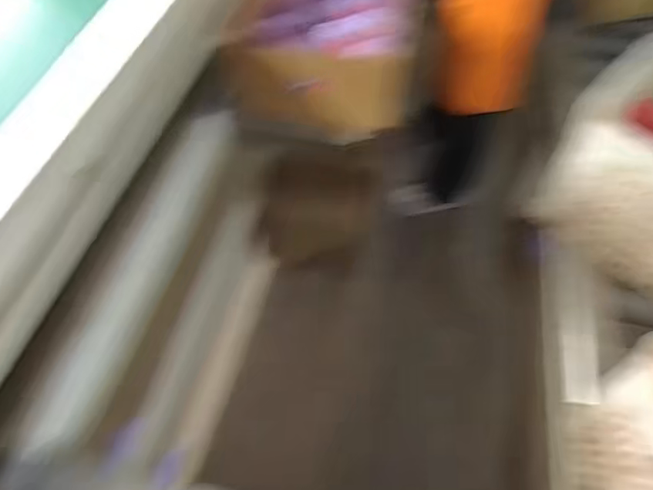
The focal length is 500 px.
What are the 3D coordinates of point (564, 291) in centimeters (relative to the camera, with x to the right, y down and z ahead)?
(47.6, 9.2, 97.8)

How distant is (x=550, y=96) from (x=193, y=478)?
4.239 feet

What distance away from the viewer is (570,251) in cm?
98.0

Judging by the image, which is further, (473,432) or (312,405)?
(473,432)

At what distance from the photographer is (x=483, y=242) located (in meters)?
1.481

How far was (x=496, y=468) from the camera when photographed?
118.4 cm

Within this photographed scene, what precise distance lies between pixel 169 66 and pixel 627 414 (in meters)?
0.790

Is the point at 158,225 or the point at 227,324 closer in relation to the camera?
the point at 158,225

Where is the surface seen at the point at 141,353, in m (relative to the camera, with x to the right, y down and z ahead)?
(-0.389, 0.228, 1.080)

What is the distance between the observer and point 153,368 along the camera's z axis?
109.8 cm

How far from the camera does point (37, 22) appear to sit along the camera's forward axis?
119.0 cm

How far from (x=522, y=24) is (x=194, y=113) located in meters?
0.678

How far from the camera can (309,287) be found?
1.332 meters

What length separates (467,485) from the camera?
47.00 inches

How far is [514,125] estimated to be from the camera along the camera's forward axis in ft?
4.566

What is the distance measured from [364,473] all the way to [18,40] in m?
1.242

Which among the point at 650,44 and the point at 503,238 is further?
the point at 503,238

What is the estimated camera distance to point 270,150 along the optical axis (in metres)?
1.224

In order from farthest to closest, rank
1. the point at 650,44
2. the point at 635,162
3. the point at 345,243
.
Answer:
the point at 345,243
the point at 650,44
the point at 635,162

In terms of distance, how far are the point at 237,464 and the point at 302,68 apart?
0.753 meters

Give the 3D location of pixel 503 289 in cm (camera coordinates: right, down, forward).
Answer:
(50.9, 12.8, 141.9)

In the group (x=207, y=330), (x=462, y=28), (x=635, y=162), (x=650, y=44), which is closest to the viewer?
(x=635, y=162)

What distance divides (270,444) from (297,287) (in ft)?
1.439
